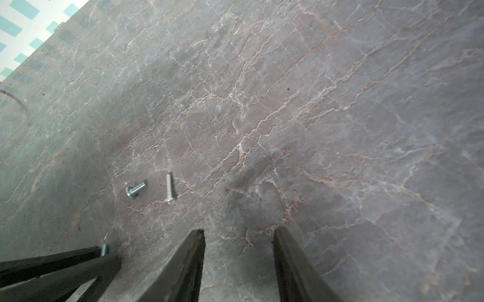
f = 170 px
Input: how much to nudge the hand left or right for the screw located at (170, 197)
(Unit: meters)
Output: left 0.058 m
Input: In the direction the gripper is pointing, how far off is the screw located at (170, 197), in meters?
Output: roughly 0.046 m
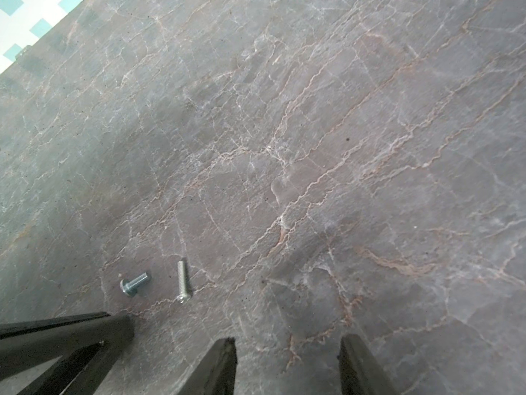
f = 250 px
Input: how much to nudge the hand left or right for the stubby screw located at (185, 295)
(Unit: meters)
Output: left 0.061 m
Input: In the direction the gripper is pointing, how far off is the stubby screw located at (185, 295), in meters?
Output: roughly 0.048 m
